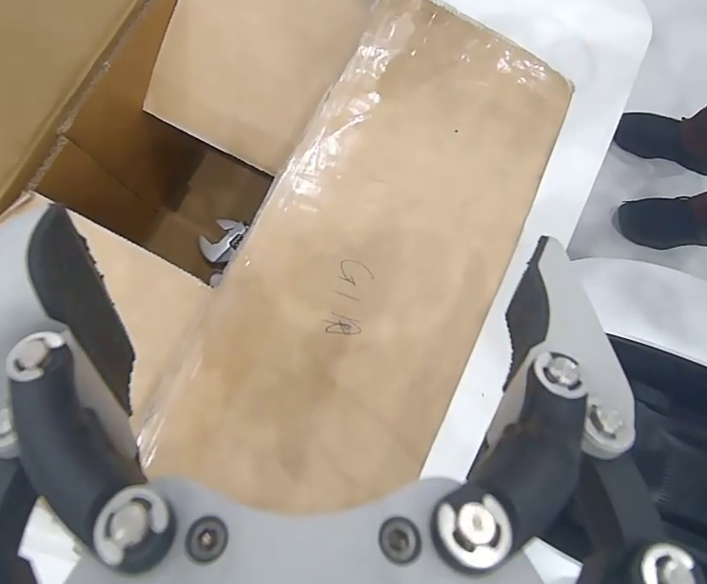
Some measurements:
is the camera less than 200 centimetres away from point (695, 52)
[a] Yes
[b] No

[a]

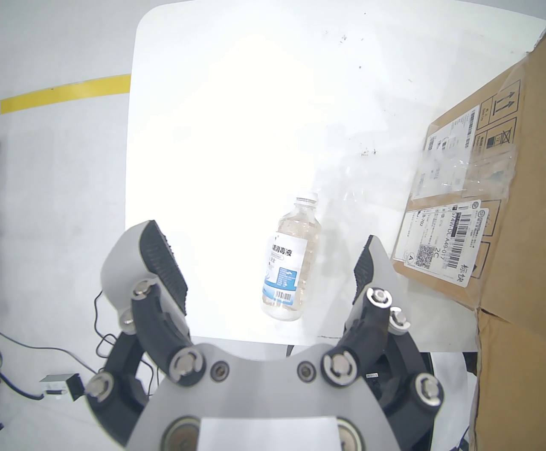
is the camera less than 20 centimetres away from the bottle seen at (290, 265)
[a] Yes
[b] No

[b]

